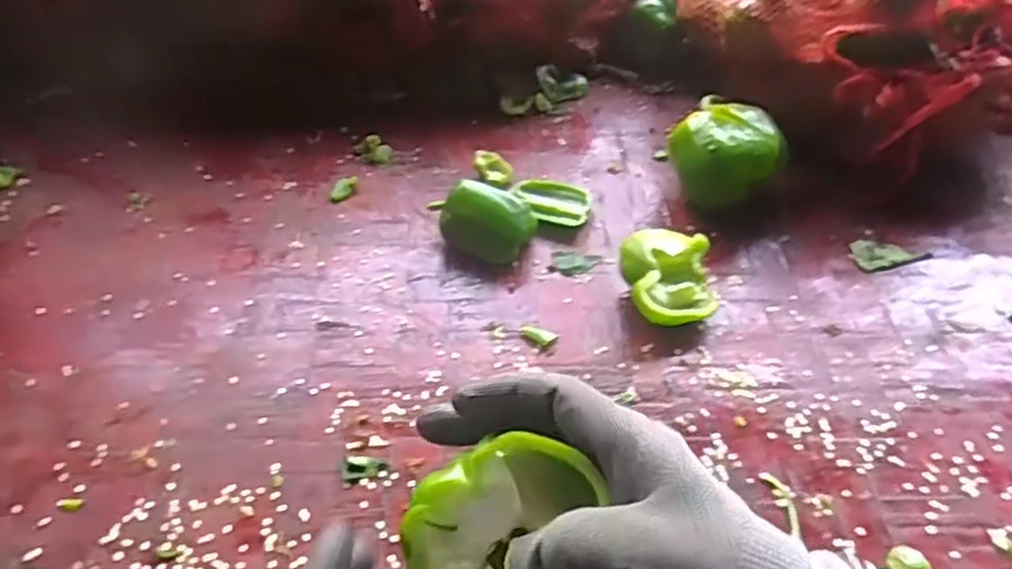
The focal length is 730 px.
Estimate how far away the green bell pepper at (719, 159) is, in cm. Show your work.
Edge pixels: (683, 192), (773, 119)
Real size ~ 10.0 cm
Size in pixels = sqrt((773 - 683)**2 + (192 - 119)**2) = 116 px
Distance from the camera = focal length * real size / size in pixels = 730 * 10.0 / 116 = 62.9 cm
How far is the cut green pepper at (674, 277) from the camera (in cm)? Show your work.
Edge pixels: (621, 273), (706, 273)
Real size ~ 6.5 cm
Size in pixels = 706 - 621 = 85 px
Distance from the camera = focal length * real size / size in pixels = 730 * 6.5 / 85 = 55.8 cm
